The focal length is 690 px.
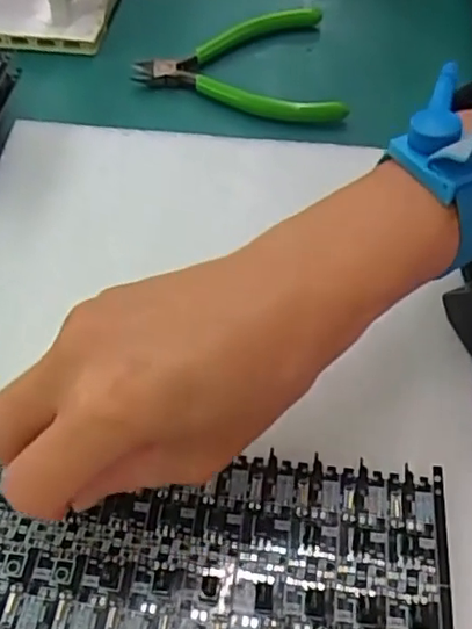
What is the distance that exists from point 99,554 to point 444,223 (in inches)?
5.91

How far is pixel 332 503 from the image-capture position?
0.23 m

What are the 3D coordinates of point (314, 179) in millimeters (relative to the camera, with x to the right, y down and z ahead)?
(37, -64, 329)

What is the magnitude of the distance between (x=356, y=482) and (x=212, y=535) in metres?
0.05

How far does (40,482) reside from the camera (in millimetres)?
188

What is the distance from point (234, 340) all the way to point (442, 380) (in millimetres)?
109

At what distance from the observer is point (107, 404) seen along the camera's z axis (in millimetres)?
176

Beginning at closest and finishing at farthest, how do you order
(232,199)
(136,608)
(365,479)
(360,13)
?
1. (136,608)
2. (365,479)
3. (232,199)
4. (360,13)

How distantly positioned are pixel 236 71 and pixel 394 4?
126 mm

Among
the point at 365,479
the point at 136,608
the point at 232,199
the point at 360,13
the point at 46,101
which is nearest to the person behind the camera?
the point at 136,608

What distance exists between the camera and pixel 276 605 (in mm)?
212

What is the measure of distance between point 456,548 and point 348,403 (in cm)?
6.0

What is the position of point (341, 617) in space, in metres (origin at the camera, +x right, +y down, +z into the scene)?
(0.032, 0.092, 0.210)

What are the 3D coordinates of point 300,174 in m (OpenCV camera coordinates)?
(0.031, -0.066, 0.329)

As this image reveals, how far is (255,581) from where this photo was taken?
0.710 feet

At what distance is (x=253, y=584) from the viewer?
0.708ft

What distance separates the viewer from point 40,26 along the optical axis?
0.40 m

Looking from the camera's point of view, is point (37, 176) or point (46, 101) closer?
point (37, 176)

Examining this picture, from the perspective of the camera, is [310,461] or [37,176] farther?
[37,176]

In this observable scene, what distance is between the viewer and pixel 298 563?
220 mm

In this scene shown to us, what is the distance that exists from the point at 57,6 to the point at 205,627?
0.34m

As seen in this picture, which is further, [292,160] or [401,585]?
[292,160]

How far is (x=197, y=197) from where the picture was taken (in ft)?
1.08
